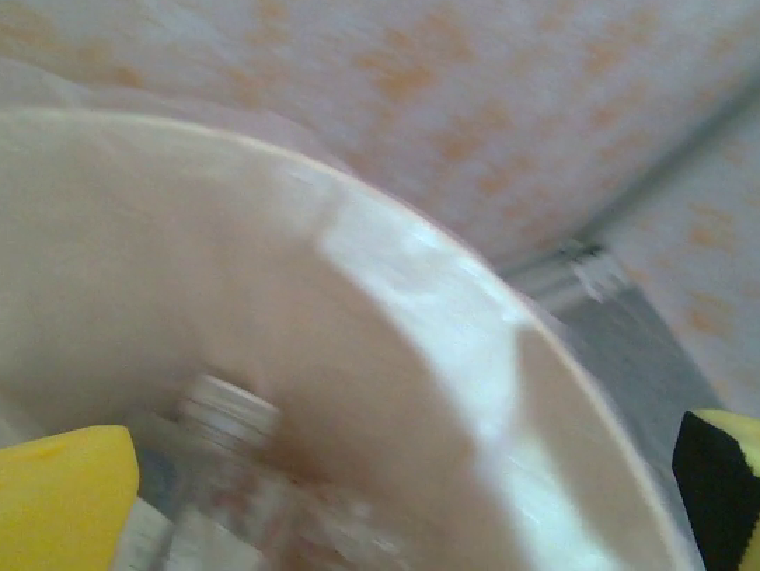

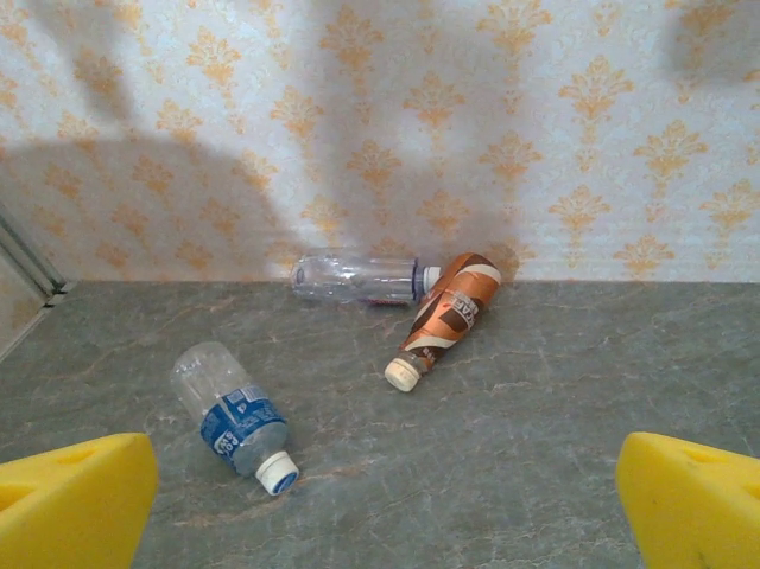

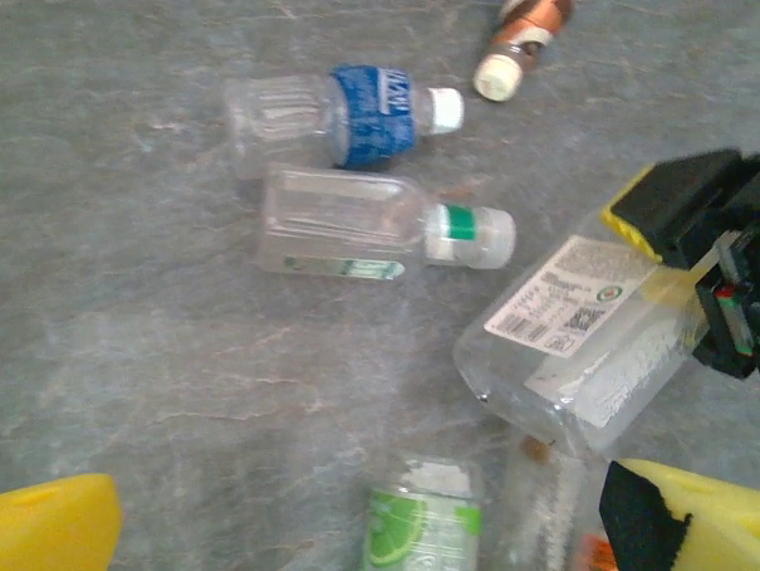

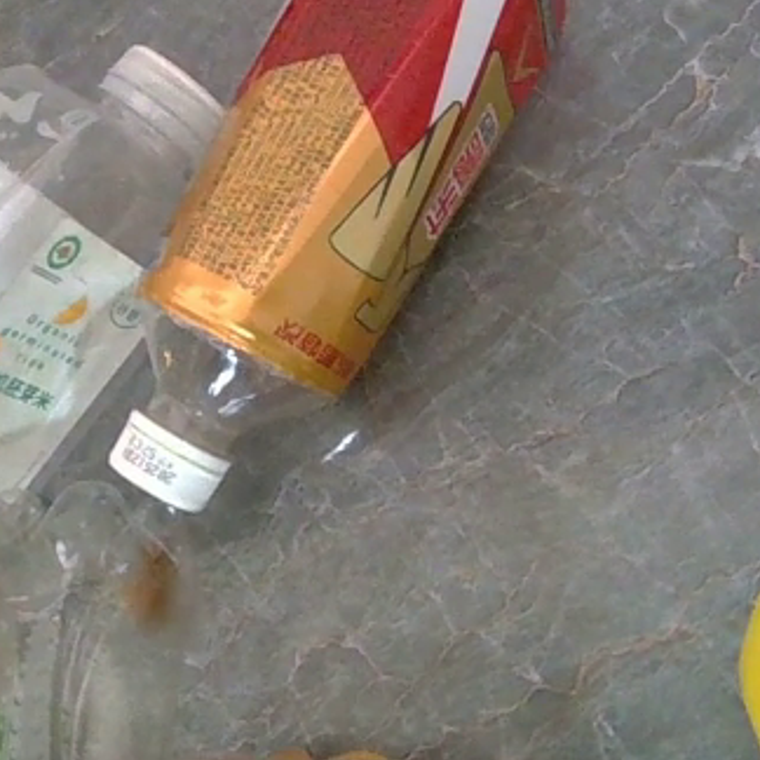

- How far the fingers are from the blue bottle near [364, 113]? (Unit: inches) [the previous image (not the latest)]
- 10.3 inches
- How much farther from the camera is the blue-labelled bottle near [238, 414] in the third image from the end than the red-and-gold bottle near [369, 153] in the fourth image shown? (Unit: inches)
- 6.9 inches
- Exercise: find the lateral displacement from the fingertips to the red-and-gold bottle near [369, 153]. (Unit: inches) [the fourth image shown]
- 0.8 inches to the right
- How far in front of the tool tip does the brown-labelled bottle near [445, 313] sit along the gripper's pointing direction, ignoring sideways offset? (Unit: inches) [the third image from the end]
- 13.3 inches
